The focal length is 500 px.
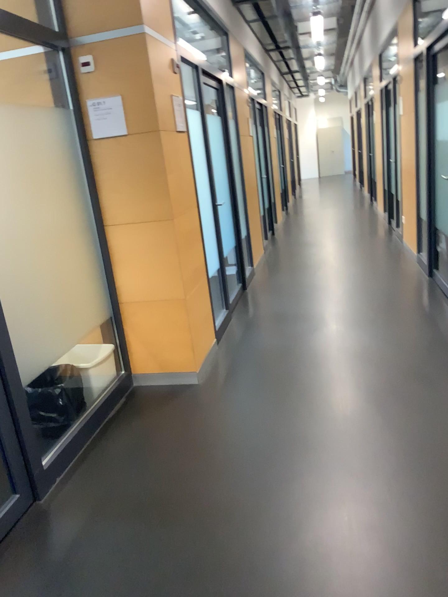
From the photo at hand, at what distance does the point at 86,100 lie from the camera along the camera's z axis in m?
2.83

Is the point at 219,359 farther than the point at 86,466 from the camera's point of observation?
Yes

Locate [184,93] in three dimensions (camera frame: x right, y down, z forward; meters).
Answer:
(-0.29, -1.44, 3.50)

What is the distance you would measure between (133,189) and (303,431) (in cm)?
167

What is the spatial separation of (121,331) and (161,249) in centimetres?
65

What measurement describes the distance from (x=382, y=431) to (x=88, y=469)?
4.80 feet

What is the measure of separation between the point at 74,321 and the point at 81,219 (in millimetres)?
681

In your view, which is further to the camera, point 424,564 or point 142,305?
point 142,305

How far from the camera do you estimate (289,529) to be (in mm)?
1905

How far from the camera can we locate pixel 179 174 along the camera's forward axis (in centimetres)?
303

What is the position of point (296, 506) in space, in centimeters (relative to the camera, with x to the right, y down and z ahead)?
(29, 86, 203)

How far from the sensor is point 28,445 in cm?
220

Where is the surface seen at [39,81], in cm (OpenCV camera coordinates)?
(-106, -124, 285)

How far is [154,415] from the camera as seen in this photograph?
2.90 m

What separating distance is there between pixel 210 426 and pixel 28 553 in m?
1.07

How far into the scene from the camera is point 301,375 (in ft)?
10.4

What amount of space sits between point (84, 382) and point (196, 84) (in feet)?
7.56

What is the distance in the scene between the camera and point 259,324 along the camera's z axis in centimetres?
418

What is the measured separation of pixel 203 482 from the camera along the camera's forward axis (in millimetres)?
2242

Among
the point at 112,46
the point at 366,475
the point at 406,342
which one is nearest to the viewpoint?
the point at 366,475

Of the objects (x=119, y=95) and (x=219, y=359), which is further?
(x=219, y=359)

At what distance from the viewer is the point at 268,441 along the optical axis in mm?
2508

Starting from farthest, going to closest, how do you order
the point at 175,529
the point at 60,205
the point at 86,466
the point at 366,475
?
the point at 60,205, the point at 86,466, the point at 366,475, the point at 175,529
